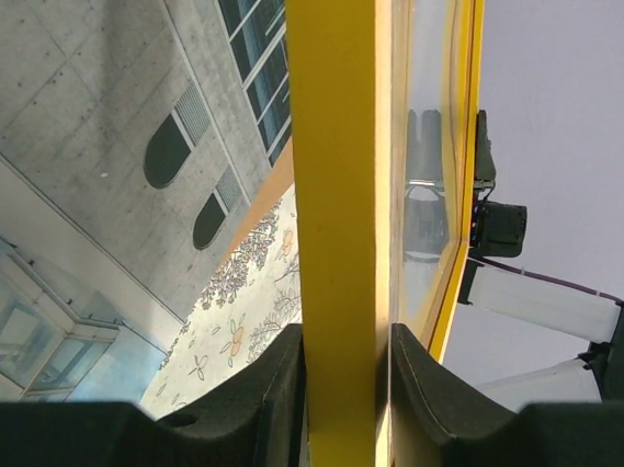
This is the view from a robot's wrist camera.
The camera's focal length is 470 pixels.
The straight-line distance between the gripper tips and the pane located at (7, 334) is 88 millimetres.
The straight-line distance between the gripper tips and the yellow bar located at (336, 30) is 89 millimetres.
